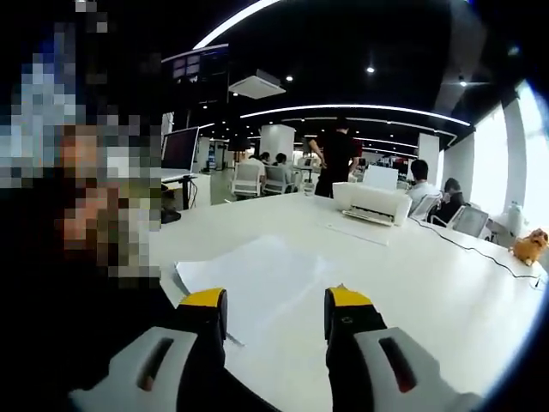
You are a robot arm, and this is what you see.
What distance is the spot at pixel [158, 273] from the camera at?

Depth: 30.3 cm.

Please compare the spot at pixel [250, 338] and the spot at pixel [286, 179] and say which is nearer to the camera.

It's the spot at pixel [250, 338].

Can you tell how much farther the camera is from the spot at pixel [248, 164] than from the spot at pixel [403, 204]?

by 227.3 cm

